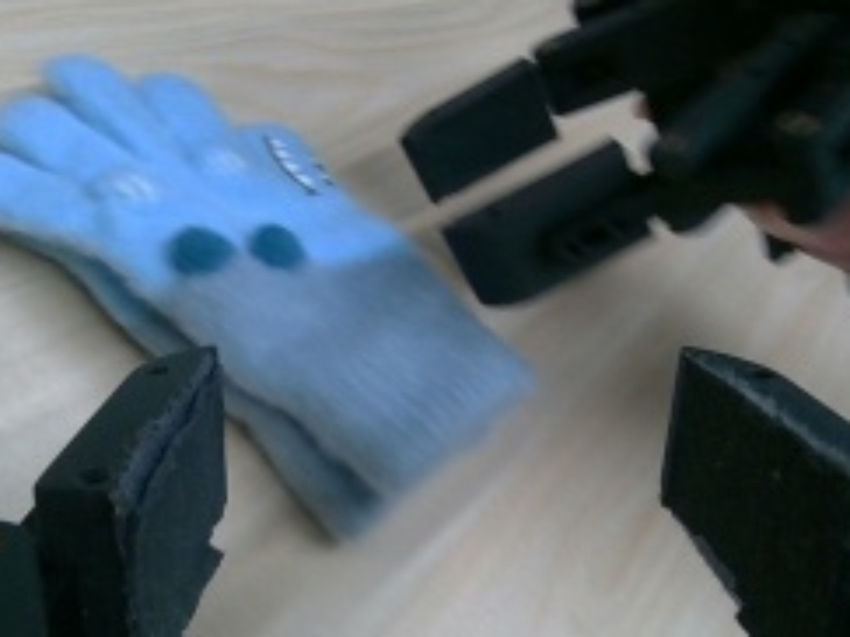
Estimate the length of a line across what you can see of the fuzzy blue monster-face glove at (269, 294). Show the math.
Physical size ≈ 12.6 cm
Edge pixels: (38, 95), (454, 454)
Size in pixels = √((454 − 38)² + (454 − 95)²) = 549 px
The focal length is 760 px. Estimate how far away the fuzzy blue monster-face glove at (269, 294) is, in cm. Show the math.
Depth = focal length × physical size ÷ size in pixels = 760 × 12.6 ÷ 549 = 17.4 cm
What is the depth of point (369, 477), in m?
0.153
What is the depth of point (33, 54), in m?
0.201
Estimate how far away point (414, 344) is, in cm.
17.2
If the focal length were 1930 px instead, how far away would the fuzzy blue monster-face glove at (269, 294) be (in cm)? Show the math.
Depth = focal length × physical size ÷ size in pixels = 1930 × 12.6 ÷ 549 = 44.3 cm
